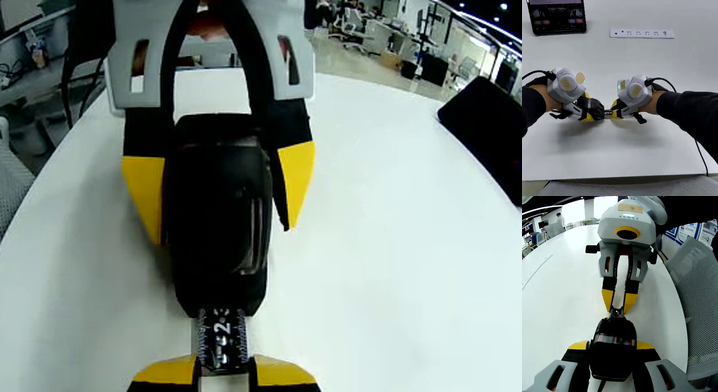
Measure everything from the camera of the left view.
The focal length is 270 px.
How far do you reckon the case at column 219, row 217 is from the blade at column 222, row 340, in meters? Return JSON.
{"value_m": 0.061}
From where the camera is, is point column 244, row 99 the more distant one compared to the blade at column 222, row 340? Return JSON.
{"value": true}
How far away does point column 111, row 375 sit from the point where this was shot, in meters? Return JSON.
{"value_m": 0.099}
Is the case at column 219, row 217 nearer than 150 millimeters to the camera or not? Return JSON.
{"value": true}
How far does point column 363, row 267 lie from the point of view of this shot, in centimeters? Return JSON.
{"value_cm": 16.7}
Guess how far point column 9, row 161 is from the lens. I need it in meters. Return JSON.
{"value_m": 0.184}
